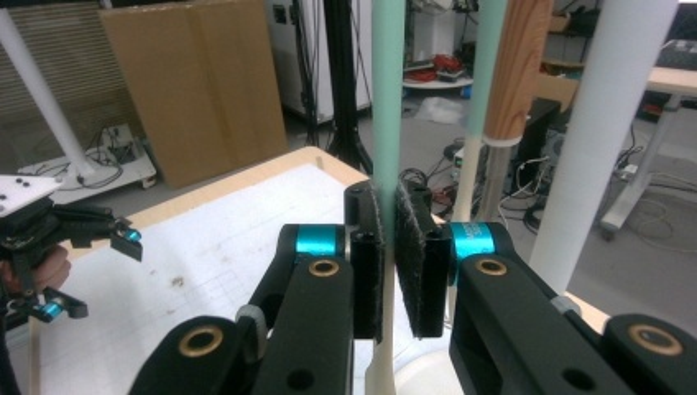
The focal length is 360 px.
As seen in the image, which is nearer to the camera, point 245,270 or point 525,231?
point 245,270

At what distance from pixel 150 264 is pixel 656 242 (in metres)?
1.736

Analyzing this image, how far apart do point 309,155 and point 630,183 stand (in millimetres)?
1545

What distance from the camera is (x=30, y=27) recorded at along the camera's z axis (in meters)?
2.080

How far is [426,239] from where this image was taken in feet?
0.255

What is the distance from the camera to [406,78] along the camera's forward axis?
2895mm

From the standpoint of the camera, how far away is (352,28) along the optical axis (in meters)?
1.421

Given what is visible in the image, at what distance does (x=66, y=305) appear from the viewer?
1.065ft

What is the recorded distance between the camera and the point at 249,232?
0.605 metres

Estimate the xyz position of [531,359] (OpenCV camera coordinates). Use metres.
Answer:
(0.026, 0.023, 0.050)

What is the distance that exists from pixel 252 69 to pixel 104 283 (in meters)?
1.653

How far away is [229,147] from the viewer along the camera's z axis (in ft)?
6.804

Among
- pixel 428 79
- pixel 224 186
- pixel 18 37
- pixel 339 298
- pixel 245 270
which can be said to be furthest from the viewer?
pixel 428 79

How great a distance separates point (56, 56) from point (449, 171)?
248.1 cm

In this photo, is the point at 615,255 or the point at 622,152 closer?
the point at 615,255

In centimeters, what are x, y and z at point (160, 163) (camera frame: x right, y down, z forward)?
(-100.7, -17.5, 189.7)

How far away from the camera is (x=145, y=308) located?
0.485 meters
